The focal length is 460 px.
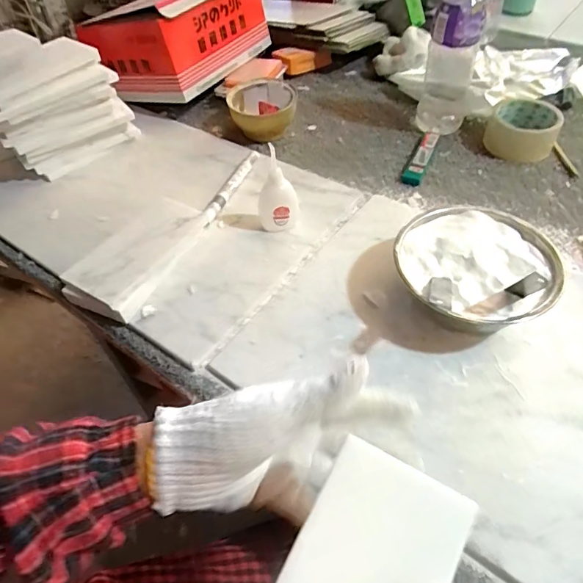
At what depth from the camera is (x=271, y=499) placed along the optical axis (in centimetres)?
29.6

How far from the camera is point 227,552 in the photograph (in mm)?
447

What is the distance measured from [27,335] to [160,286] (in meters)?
1.284

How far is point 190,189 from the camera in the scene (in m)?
0.610

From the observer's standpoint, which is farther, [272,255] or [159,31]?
[159,31]

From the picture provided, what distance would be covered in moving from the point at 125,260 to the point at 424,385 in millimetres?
318

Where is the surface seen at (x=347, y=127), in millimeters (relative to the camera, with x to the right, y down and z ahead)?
(84, -246, 691)

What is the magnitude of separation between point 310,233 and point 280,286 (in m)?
0.082

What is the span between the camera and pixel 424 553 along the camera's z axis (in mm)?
227

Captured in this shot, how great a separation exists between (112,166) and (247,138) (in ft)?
0.641

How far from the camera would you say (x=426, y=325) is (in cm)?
43.6

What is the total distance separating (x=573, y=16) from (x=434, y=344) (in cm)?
86.6

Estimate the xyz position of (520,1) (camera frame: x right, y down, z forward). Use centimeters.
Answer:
(43.4, -54.9, 87.3)

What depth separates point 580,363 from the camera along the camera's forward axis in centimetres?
40.6

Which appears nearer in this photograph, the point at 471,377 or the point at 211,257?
the point at 471,377

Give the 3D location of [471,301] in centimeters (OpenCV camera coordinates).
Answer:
(16.1, 0.9, 41.0)

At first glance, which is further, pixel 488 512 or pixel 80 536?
pixel 488 512

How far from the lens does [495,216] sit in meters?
0.469

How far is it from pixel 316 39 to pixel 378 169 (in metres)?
0.296

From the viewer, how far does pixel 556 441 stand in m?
0.366

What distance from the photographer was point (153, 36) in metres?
0.642

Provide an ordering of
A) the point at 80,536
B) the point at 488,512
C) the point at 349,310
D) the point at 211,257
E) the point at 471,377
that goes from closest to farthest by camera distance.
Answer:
the point at 80,536, the point at 488,512, the point at 471,377, the point at 349,310, the point at 211,257

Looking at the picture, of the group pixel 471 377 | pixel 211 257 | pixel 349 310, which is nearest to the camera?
pixel 471 377
